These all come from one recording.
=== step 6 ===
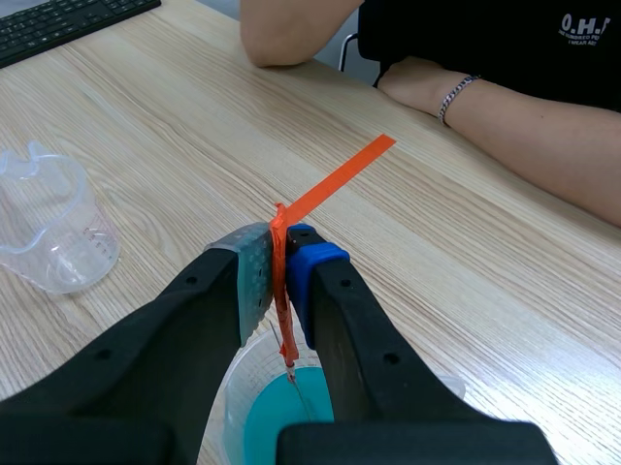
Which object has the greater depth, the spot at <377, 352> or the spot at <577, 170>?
The spot at <577, 170>
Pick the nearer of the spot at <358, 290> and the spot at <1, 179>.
The spot at <358, 290>
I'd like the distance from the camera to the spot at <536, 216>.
36.1 centimetres
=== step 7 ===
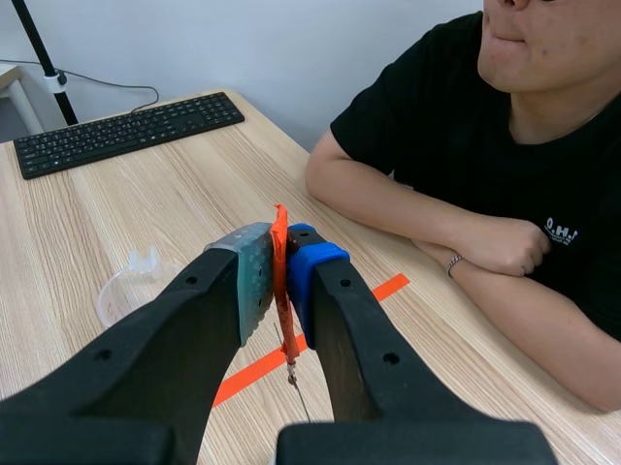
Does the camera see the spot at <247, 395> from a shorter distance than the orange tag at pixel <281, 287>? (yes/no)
No
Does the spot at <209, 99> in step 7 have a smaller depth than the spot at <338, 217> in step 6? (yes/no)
No
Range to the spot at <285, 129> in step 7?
98.1 centimetres
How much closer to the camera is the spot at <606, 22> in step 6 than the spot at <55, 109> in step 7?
66.3 centimetres
